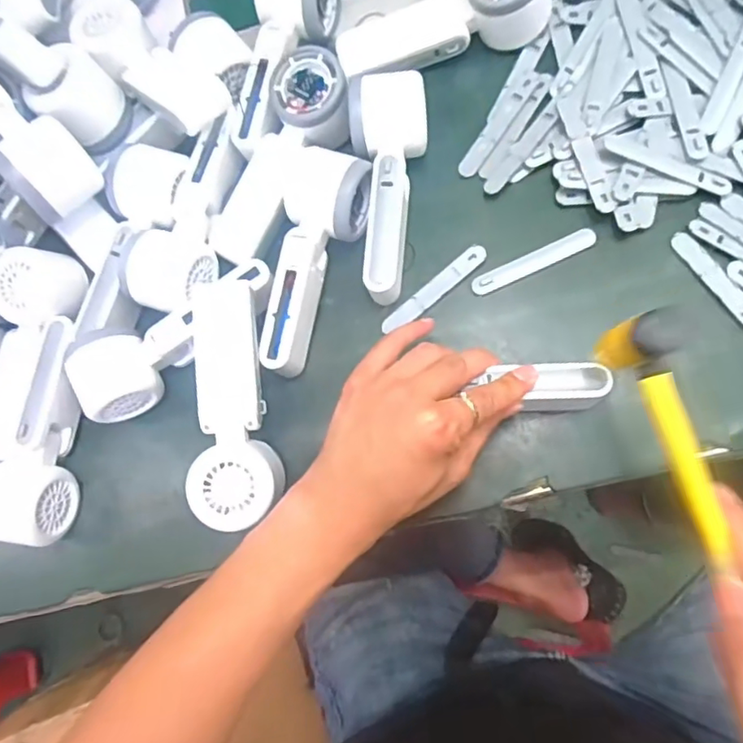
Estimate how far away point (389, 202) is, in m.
0.405
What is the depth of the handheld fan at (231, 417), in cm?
40.3
